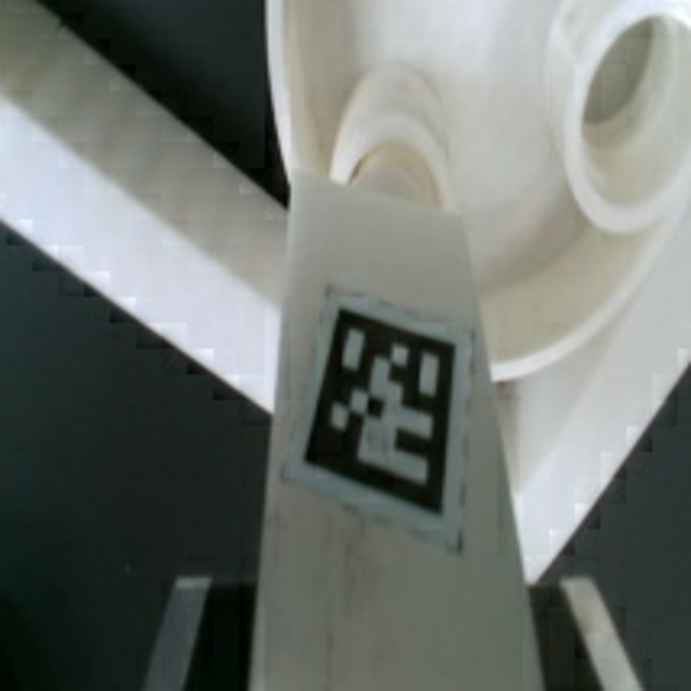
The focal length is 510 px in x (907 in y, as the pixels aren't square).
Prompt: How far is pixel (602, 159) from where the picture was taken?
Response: 12.7 centimeters

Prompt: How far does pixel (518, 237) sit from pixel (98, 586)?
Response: 18.9 centimeters

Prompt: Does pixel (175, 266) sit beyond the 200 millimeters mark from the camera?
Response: no

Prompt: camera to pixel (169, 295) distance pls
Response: 13.5 centimeters

